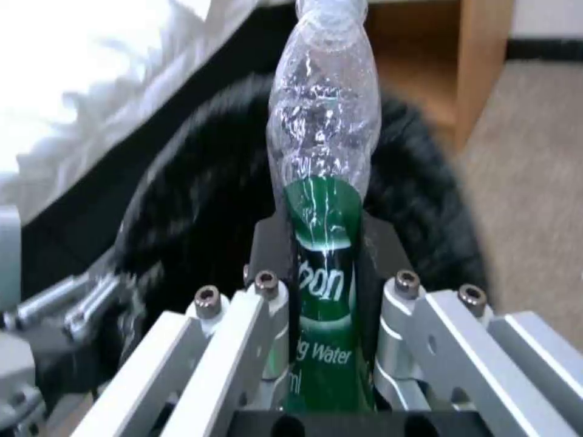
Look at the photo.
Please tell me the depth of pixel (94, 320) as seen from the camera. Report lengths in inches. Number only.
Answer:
7.2
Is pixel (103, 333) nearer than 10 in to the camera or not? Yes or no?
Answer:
Yes
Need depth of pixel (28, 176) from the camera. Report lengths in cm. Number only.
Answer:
45.7
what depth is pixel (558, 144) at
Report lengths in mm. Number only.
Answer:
623
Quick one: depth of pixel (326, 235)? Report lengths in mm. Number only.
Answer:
107
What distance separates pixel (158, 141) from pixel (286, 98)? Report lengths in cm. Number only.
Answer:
57.2
